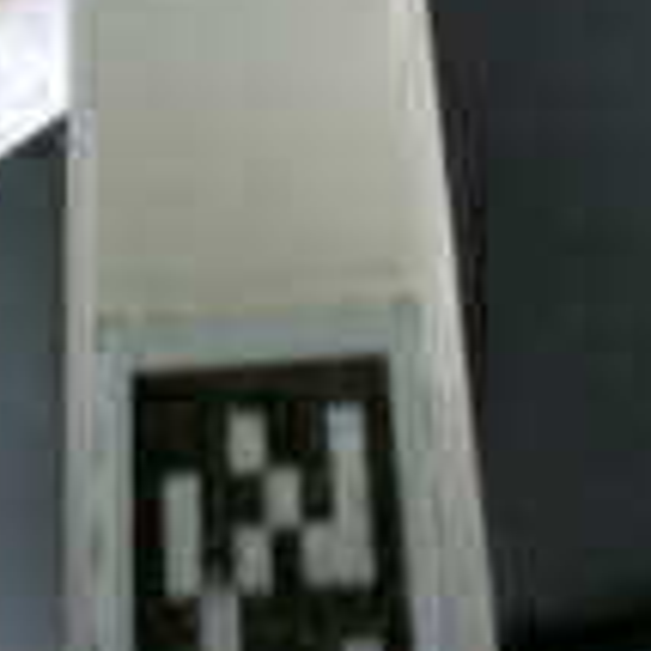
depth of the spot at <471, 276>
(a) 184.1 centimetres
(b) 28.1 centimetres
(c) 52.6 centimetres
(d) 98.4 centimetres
b
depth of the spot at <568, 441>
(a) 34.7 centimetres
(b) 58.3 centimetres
a
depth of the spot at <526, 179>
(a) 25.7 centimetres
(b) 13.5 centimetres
a
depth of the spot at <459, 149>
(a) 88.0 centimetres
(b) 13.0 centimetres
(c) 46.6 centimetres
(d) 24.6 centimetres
d
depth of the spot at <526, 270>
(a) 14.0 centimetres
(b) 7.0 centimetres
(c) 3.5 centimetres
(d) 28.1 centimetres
d
